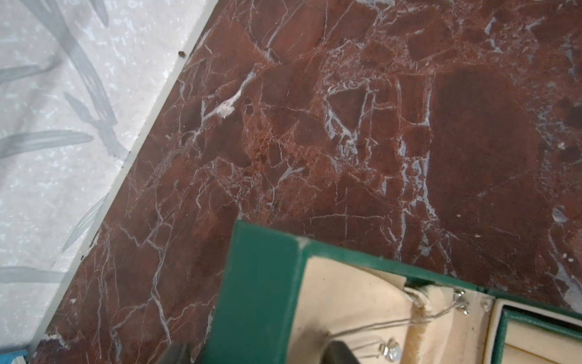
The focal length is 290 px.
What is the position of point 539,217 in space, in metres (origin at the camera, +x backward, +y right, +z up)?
(-0.234, 0.178, -0.025)

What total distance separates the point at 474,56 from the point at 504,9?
44mm

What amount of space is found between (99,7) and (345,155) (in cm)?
32.6

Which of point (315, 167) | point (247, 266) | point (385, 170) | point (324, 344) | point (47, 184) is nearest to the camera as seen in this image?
point (247, 266)

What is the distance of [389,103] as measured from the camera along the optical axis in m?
0.29

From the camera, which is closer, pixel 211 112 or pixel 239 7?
pixel 211 112

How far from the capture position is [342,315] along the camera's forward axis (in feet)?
0.37

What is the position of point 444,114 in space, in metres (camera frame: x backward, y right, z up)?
(-0.272, 0.130, 0.054)

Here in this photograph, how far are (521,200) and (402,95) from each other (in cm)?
12.2

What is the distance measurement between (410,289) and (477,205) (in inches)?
5.21

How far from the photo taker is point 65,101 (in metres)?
0.33

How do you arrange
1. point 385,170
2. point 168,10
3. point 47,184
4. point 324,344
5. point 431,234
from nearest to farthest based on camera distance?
point 324,344, point 431,234, point 385,170, point 47,184, point 168,10

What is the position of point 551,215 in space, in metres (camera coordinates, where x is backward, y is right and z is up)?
(-0.233, 0.185, -0.024)

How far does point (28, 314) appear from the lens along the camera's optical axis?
37.9 cm

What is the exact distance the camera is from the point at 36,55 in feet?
0.94

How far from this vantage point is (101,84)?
35.1cm

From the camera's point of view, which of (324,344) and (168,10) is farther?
(168,10)

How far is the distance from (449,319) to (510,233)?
9.8cm

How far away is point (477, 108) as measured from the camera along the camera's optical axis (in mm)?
266

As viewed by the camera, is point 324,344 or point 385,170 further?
point 385,170

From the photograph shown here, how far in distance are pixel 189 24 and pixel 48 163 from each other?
0.27 meters

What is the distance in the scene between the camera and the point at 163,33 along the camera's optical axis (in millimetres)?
396

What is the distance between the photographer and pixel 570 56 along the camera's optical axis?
0.26 metres
